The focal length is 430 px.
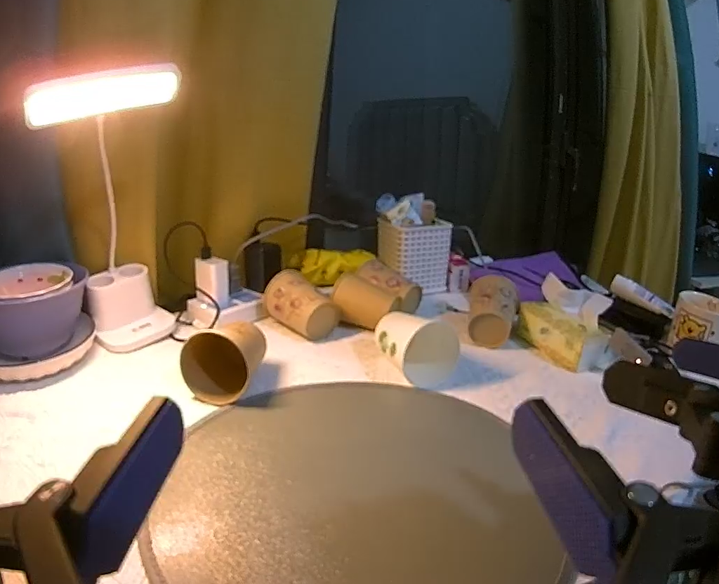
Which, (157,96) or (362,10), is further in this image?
(362,10)

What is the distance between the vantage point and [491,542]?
244 mm

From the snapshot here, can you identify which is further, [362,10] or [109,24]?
[362,10]

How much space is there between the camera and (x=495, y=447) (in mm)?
343

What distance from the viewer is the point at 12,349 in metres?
0.347

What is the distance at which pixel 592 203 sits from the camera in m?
1.146

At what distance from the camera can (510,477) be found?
30.6cm

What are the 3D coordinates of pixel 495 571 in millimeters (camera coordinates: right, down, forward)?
(87, 175, 220)

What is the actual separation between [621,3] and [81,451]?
5.089 feet

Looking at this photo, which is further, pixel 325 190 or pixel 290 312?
pixel 325 190

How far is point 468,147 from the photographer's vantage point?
1147 millimetres

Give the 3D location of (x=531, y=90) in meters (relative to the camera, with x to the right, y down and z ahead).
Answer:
(0.551, -0.636, 1.182)

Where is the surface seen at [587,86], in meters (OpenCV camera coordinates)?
(0.706, -0.626, 1.082)

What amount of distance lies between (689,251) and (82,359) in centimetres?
147.9

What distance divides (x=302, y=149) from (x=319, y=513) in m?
0.489

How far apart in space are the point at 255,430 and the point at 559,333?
1.202 feet

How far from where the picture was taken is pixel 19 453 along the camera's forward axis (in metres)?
0.254

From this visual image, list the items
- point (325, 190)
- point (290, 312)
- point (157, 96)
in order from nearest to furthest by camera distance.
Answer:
point (157, 96), point (290, 312), point (325, 190)

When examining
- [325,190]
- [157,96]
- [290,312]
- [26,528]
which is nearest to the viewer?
[26,528]

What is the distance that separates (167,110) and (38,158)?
0.177 m

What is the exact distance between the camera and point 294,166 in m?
0.599

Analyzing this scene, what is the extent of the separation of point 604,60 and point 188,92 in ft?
3.948

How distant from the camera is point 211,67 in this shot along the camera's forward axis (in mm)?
489
